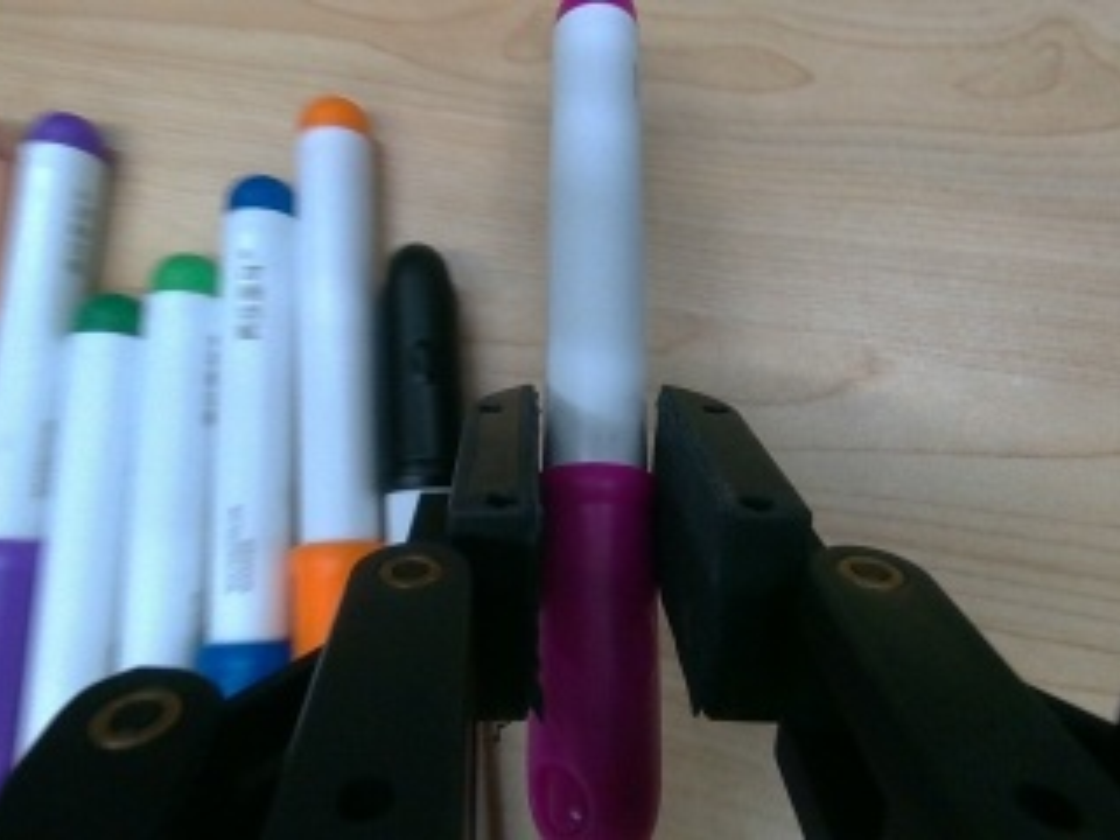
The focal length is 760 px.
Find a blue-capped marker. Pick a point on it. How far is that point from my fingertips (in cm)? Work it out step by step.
Where the fingertips would meet: pixel (580, 463), depth ~ 11.2 cm
Blue-capped marker: pixel (246, 652), depth ~ 13.0 cm
Ahead = object depth - fingertip depth = 13.0 - 11.2 = 1.8 cm
Right of the fingertips ~ -5.6 cm
Down from the fingertips ~ 3.3 cm
Total distance = sqrt(ahead**2 + right**2 + down**2) = sqrt(1.8**2 + (-5.6)**2 + 3.3**2) = 6.7 cm
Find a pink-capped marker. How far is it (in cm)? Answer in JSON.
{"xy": [596, 722], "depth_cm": 8.8}
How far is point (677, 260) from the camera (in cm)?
15.1
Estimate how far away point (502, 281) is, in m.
0.15
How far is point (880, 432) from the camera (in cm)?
14.1
